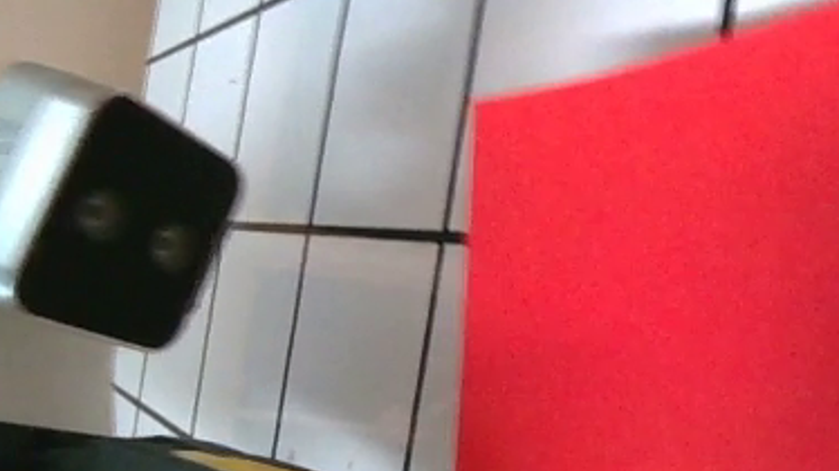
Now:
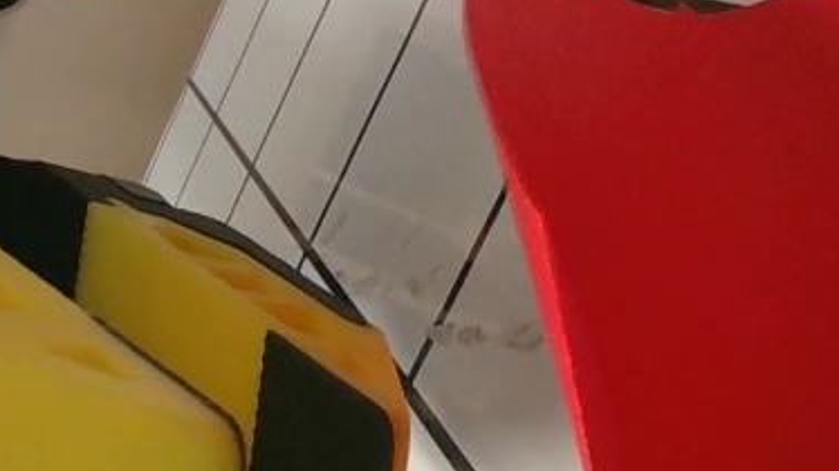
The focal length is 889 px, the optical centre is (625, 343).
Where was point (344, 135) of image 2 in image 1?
[272, 376]
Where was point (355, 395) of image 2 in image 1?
moved
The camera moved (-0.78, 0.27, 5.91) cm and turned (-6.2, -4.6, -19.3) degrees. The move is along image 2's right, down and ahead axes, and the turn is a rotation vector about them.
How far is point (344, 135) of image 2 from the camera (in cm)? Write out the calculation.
In image 1: (272, 376)
Lens distortion: small
With the camera's turn undone = (272, 376) rotated by (6.2, 4.6, 19.3) degrees = (373, 177)
Parallax in y = 177 - 135 = 42 px
Pixels from centre = 177 - 343 = -166 px
Depth = (focal length * move down - pixels from centre * move ahead) / parallax = (889 * 0.27 - (-166) * 5.91) / 42 = (240.03 - (-981.06)) / 42 = 1221.09 / 42 = 29.1 cm
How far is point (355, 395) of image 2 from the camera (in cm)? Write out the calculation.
In image 1: it moved, so can't triangulate
Depth: about 9.8 cm
